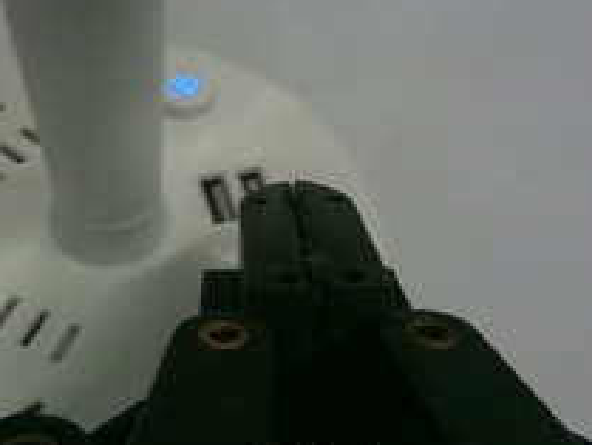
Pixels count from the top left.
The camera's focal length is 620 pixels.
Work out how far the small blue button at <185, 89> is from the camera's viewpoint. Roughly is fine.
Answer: 15 centimeters
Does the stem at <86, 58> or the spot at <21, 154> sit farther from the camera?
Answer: the spot at <21, 154>
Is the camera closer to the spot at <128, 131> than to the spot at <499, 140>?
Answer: yes
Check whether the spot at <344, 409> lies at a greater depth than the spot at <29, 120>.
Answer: no
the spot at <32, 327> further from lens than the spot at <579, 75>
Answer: no
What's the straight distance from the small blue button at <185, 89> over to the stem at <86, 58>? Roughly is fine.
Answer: 7 centimeters
